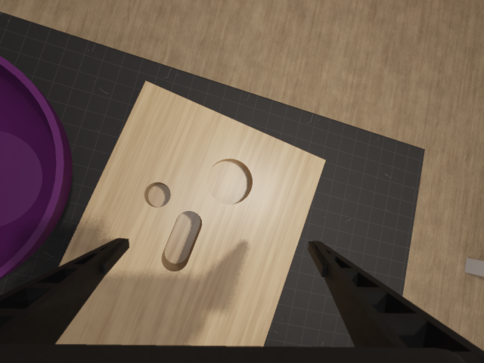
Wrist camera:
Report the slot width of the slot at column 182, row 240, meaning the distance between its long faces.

~0.8 inches

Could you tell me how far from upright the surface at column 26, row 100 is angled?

~30°

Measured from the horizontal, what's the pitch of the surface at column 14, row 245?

~52°

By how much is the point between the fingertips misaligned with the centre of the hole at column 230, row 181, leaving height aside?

~1.8 inches

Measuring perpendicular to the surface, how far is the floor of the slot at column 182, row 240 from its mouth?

~1.2 inches

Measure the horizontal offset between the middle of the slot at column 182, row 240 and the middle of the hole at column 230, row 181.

~2.4 inches

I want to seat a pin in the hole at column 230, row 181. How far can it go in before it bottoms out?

~0.5 inches

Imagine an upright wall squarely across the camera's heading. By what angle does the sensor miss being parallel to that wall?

~78°

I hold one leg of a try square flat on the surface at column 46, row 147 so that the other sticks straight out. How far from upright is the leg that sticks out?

~45°

